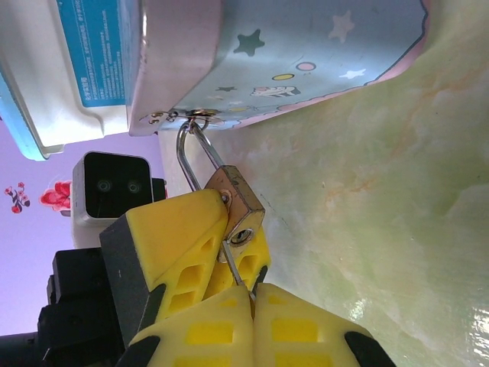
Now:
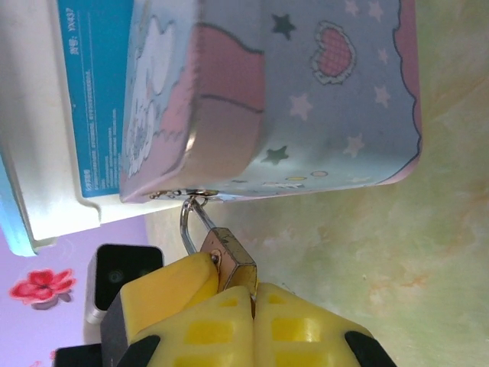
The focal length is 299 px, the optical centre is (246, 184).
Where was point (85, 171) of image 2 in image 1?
[82, 79]
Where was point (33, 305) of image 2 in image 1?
[61, 212]
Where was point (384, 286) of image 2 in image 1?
[338, 192]
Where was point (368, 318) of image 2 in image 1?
[323, 223]
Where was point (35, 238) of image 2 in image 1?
[44, 144]
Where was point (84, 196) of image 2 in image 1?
[84, 105]
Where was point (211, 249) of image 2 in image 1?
moved
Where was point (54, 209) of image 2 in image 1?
[57, 116]
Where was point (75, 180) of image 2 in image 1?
[73, 88]
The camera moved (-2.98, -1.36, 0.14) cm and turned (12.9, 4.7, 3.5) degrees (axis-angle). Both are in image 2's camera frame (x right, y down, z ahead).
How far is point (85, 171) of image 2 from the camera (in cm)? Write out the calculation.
Match in image 1: (82, 79)
Lens distortion: small
Without the rotation = (82, 79) rotated by (-12.9, -4.7, -3.5) degrees = (53, 158)
Shift in x = 53 - 85 = -32 px
Pixels from centre = 53 - 246 = -193 px
Depth = (focal length * move right - pixels from centre * move ahead) / shift = (299 * (-2.98) - (-193) * 0.14) / (-32) = (-891.02 - (-27.02)) / (-32) = -864 / (-32) = 27.0 cm
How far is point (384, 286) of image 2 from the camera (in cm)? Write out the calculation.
Match in image 1: (338, 192)
Lens distortion: small
Without the rotation = (338, 192) rotated by (-12.9, -4.7, -3.5) degrees = (316, 255)
Shift in x = 316 - 384 = -68 px
Pixels from centre = 316 - 246 = 70 px
Depth = (focal length * move right - pixels from centre * move ahead) / shift = (299 * (-2.98) - 70 * 0.14) / (-68) = (-891.02 - 9.8) / (-68) = -900.82 / (-68) = 13.2 cm
